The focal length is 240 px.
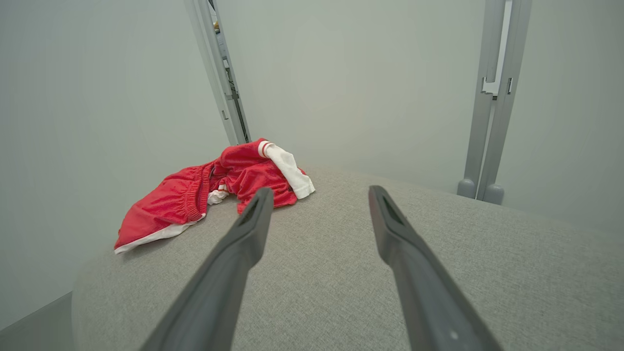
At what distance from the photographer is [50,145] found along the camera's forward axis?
0.63 m

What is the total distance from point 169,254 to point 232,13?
1.00 metres

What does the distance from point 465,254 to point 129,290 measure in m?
0.43

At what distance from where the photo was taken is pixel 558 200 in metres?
0.54

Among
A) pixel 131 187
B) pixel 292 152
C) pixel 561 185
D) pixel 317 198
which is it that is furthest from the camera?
pixel 292 152

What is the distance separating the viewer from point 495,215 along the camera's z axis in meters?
0.34

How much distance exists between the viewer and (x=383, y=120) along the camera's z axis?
75.0cm

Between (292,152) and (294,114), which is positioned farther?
(292,152)

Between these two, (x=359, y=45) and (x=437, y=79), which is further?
(x=359, y=45)

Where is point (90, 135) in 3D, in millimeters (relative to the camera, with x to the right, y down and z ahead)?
(-648, -118, 682)

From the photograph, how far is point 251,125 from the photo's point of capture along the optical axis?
122.2cm

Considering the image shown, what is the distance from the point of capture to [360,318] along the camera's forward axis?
0.738 ft

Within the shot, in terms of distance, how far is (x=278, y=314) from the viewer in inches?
9.58

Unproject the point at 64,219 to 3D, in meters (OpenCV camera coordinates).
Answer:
(-0.731, 0.129, 0.681)

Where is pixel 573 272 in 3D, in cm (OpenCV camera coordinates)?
(26.5, 9.8, 23.1)

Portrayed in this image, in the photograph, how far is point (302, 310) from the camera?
0.794ft

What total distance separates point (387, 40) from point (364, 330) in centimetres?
68.2

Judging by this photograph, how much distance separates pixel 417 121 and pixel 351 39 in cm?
31.0

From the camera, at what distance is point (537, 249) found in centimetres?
26.7

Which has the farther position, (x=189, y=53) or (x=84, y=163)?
(x=189, y=53)

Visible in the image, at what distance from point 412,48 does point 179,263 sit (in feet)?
2.28

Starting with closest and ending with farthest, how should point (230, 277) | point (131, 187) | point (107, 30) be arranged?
point (230, 277)
point (107, 30)
point (131, 187)

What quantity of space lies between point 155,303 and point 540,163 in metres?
0.78
